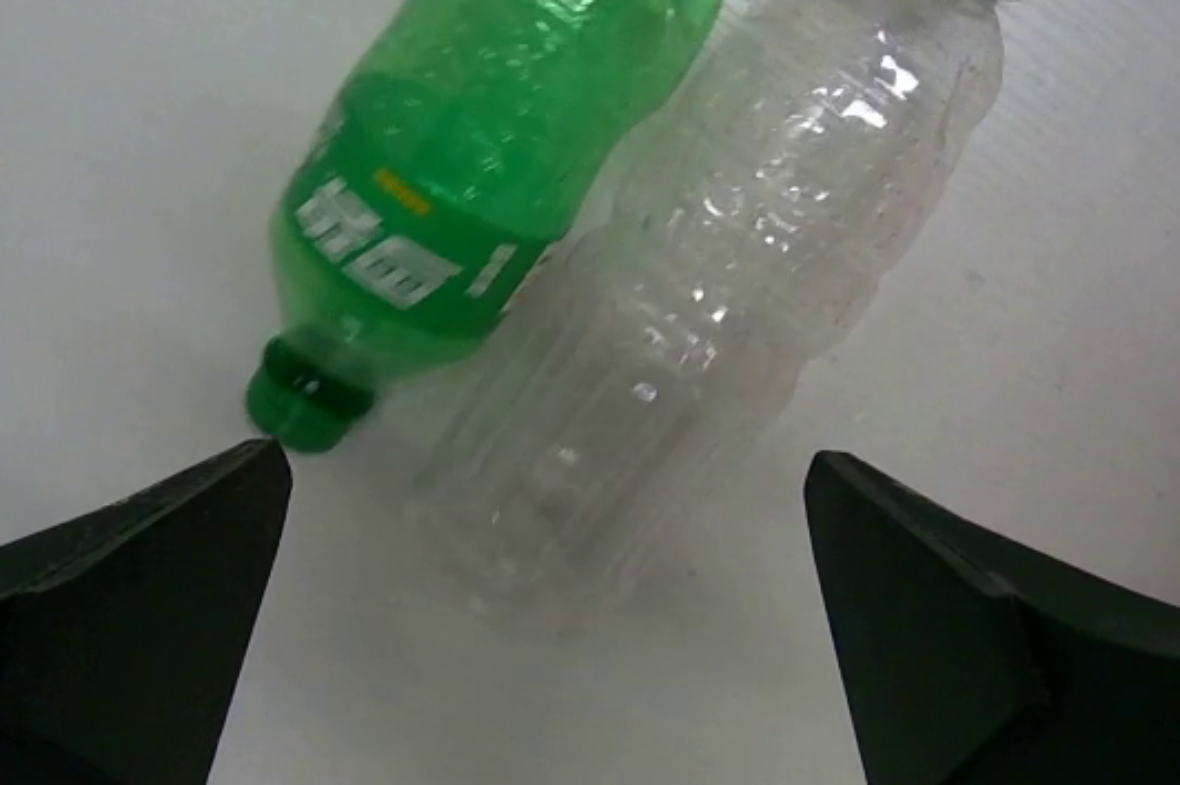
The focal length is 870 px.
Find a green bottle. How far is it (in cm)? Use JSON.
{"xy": [560, 9], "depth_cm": 19.5}
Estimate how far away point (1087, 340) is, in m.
0.244
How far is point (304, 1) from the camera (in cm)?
23.6
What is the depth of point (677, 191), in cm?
24.2
